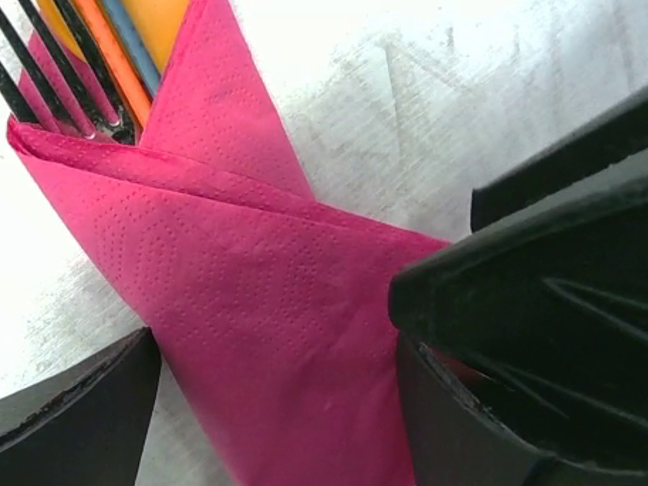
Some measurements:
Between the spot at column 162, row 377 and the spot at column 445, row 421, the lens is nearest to the spot at column 445, row 421.
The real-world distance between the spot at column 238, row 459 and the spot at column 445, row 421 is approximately 71 mm.
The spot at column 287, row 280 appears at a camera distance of 145 mm.
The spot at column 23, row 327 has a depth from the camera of 141 mm.
